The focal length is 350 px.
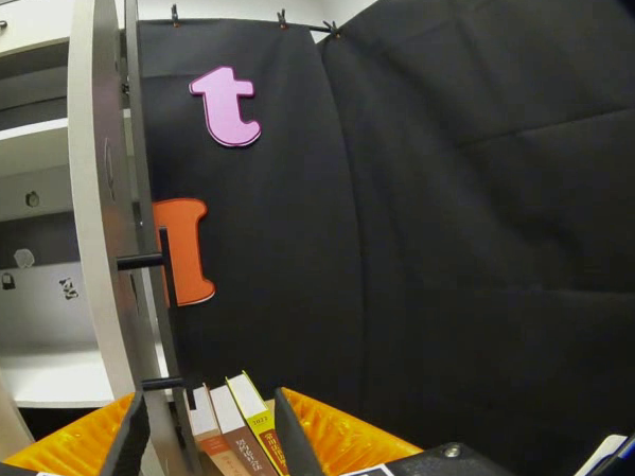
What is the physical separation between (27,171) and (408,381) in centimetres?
113.7

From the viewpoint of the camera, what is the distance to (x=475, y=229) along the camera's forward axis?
76.8 centimetres

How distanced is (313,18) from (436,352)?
4.840 feet

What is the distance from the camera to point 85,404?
37.4 centimetres

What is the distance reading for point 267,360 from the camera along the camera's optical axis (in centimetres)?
88.2

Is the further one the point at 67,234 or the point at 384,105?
the point at 384,105

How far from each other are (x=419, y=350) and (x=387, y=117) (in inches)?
29.77

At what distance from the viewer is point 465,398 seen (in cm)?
72.5

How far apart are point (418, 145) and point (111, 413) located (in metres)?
0.942

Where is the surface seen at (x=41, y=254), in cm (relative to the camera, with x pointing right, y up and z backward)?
(-57.3, -4.3, -54.0)

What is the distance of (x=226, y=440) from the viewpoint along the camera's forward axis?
0.355 meters

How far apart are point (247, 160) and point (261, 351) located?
59.4cm

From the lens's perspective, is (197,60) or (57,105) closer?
(57,105)

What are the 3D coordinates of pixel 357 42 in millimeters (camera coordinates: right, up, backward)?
(206, 767, -1027)

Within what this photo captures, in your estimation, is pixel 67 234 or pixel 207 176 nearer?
pixel 67 234

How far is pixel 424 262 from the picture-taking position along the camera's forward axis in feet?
2.907

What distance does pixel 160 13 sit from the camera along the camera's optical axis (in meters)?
0.906

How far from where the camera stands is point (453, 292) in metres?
0.806

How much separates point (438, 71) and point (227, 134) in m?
0.637

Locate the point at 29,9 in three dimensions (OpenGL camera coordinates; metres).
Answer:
(-0.416, 0.451, -0.276)

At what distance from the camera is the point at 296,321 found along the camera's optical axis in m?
0.913
